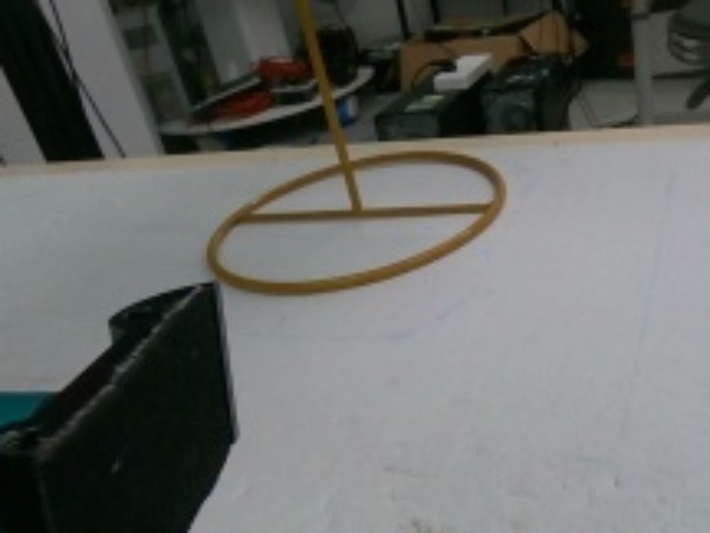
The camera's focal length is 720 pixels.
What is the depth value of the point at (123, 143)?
Around 2.17 m.
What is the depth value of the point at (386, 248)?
Around 0.34 m.
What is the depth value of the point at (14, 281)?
Around 0.42 m.
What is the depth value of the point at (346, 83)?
Around 3.02 m.
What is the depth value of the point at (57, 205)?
Around 0.55 m.
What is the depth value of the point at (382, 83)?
Around 3.24 m.
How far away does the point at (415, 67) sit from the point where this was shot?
About 2.68 m.
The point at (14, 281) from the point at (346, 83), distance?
roughly 2.71 m
